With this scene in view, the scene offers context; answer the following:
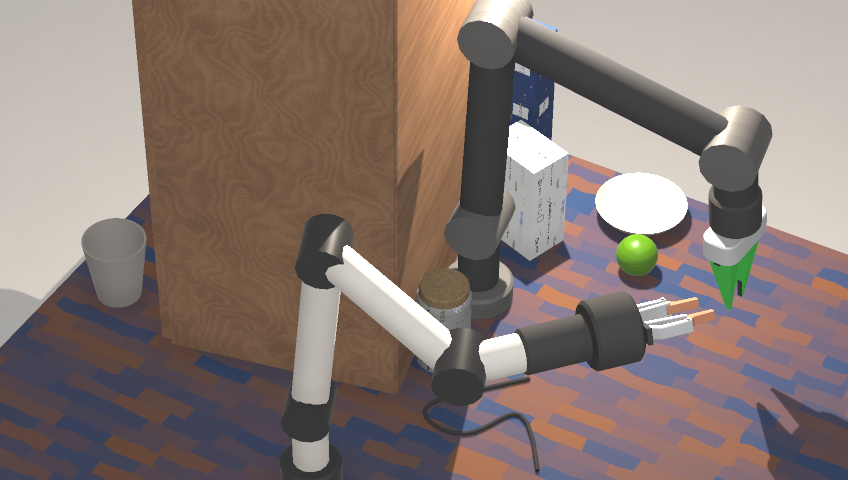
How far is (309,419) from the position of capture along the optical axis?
299.6 centimetres

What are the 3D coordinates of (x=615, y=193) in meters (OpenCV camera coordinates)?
(0.269, -0.065, 3.495)

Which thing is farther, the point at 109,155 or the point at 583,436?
the point at 109,155

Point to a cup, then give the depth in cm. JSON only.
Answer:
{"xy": [115, 260], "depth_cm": 326.5}

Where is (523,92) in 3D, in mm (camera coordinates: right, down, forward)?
(134, -199, 3359)

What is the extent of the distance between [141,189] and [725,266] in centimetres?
168.3

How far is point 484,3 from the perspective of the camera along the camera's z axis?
302.2cm

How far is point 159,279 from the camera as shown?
10.561 ft

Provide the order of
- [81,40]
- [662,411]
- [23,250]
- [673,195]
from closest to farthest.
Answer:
[662,411]
[673,195]
[23,250]
[81,40]

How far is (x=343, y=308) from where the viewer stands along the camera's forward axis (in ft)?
10.316

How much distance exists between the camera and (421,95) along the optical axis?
300.6 cm

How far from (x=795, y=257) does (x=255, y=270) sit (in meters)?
0.772

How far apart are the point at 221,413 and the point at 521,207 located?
19.79 inches

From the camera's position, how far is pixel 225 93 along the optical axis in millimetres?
2962

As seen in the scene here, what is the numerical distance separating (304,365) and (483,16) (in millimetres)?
471

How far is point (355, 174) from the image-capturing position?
2985 mm

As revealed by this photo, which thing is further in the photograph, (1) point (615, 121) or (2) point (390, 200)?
(1) point (615, 121)

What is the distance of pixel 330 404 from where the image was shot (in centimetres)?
301.4
